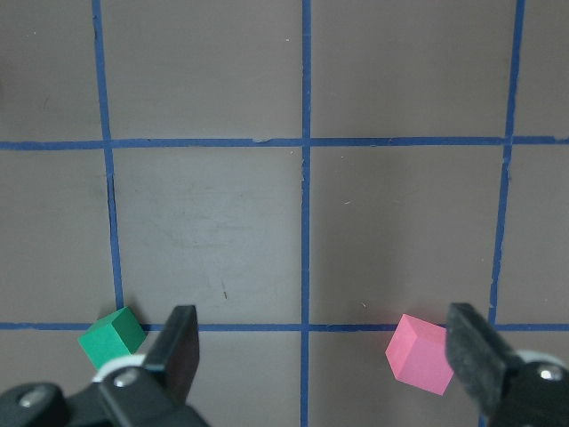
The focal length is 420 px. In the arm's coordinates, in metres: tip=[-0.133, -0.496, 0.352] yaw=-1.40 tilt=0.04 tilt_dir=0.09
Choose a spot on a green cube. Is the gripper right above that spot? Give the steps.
Green cube: at (116, 335)
Going straight down, the gripper lands at: (307, 197)
Error right in the image ≈ -0.225 m
Error up in the image ≈ -0.151 m
Image right, in the arm's axes = (cos(yaw), sin(yaw)) = (cos(-1.40), sin(-1.40)) = (0.170, -0.985)
Image up, in the arm's axes = (-sin(yaw), cos(yaw)) = (0.985, 0.170)
Move = error right · image right + error up · image up = -0.225 · (0.170, -0.985) + (-0.151) · (0.985, 0.170) = (-0.187, 0.196) m
New position = tip + move = (-0.133, -0.496) + (-0.187, 0.196) = (-0.320, -0.300) m
Distance to move = √((-0.187)² + 0.196²) = 0.271 m
Lined up (within 0.02 m)? 0.271 ≥ 0.02, so no
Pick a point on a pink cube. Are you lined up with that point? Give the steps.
Pink cube: at (415, 349)
Going straight down, the gripper lands at: (307, 197)
Error right in the image ≈ 0.118 m
Error up in the image ≈ -0.168 m
Image right, in the arm's axes = (cos(yaw), sin(yaw)) = (cos(-1.40), sin(-1.40)) = (0.170, -0.985)
Image up, in the arm's axes = (-sin(yaw), cos(yaw)) = (0.985, 0.170)
Move = error right · image right + error up · image up = 0.118 · (0.170, -0.985) + (-0.168) · (0.985, 0.170) = (-0.145, -0.145) m
New position = tip + move = (-0.133, -0.496) + (-0.145, -0.145) = (-0.278, -0.641) m
Distance to move = √((-0.145)² + (-0.145)²) = 0.205 m
Lined up (within 0.02 m)? 0.205 ≥ 0.02, so no
